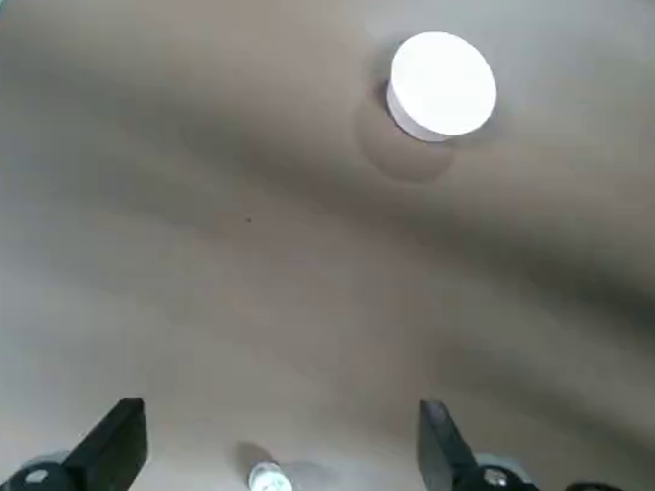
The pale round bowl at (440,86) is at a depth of 50 cm.
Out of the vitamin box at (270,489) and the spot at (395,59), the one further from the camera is the spot at (395,59).
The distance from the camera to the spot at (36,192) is 42 cm.
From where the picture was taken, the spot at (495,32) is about 58 cm away.
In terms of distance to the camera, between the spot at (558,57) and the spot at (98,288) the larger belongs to the spot at (558,57).
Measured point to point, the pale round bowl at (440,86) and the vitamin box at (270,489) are 42 cm apart.
